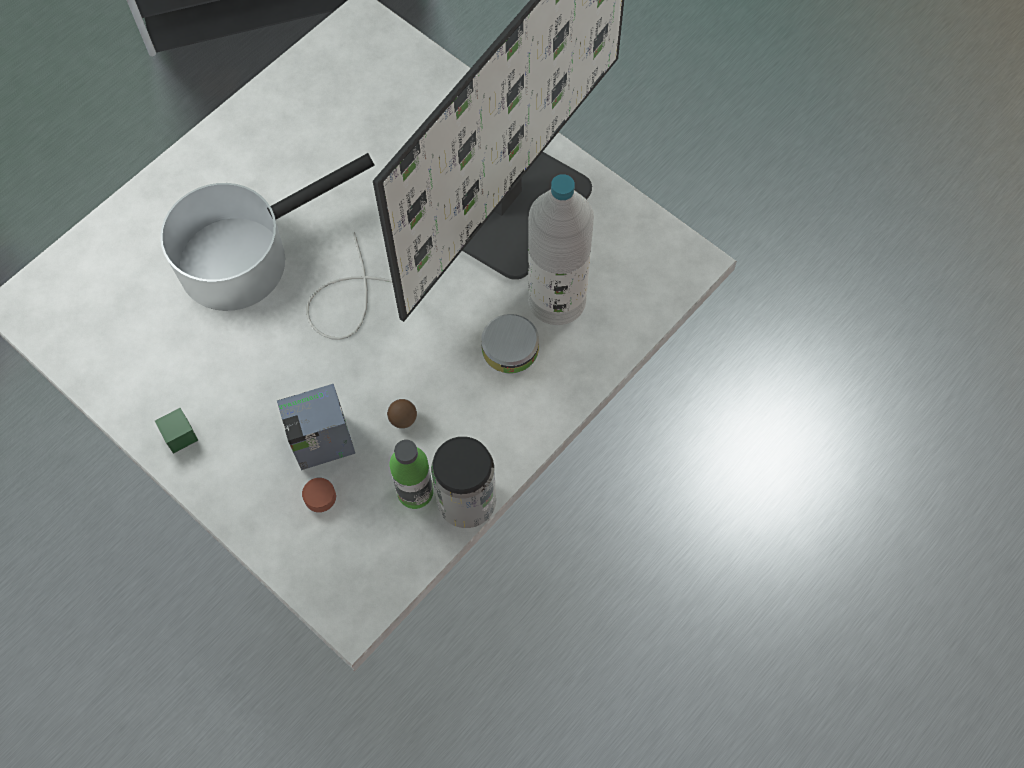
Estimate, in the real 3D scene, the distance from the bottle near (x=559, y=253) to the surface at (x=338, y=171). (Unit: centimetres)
39 centimetres
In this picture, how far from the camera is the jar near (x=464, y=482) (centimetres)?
162 centimetres
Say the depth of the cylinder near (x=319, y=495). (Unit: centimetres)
175 centimetres
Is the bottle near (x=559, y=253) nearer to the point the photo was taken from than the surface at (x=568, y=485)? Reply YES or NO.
YES
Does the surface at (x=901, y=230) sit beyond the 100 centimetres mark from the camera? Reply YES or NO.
YES
